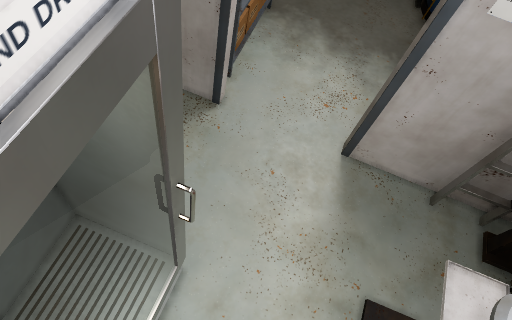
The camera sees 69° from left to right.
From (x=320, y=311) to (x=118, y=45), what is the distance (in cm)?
210.0

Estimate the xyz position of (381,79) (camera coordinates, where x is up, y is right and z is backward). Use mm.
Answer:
(709, 1105, -3271)

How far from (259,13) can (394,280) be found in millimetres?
2371

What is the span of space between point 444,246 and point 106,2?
8.800 ft

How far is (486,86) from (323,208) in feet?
3.93

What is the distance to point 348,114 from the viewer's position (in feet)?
9.88

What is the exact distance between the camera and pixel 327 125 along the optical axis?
2.92 m

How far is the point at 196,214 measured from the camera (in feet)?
7.84

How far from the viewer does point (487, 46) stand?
69.32 inches

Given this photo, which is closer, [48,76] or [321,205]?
[48,76]

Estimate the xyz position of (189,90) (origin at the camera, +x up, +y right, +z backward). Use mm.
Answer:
(535, -512, -2861)

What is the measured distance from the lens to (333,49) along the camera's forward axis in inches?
132.54

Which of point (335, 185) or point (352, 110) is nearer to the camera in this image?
point (335, 185)

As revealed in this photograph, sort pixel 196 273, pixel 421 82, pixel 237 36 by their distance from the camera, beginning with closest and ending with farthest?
1. pixel 421 82
2. pixel 196 273
3. pixel 237 36

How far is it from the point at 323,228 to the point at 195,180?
91.6 cm

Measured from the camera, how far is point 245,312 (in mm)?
2142

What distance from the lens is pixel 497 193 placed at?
2545 mm

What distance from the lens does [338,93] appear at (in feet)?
10.20

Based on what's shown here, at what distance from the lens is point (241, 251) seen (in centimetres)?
231.5

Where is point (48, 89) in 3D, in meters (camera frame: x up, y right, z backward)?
(0.075, -0.221, -0.396)

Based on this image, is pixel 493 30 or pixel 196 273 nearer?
pixel 493 30

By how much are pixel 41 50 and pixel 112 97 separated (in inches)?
5.36

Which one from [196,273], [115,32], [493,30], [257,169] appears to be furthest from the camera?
[257,169]
